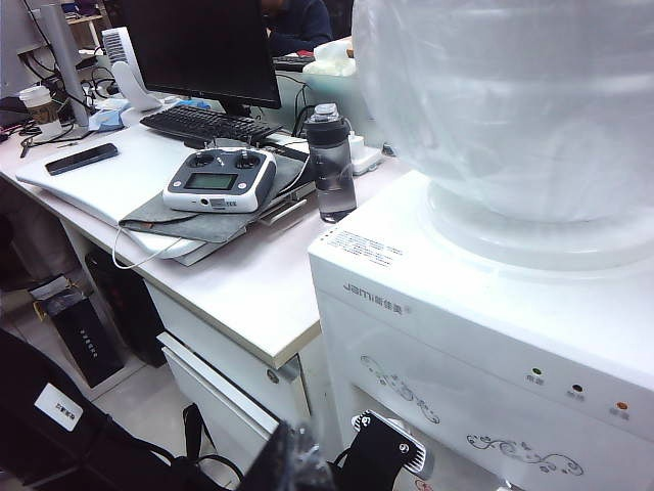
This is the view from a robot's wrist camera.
the controller width ... 17 cm.
the dispenser camera distance ... 32 cm.
the dispenser at column 460, row 307 to the controller at column 221, row 181 straight line ... 56 cm.
the monitor depth (from camera) ... 106 cm.
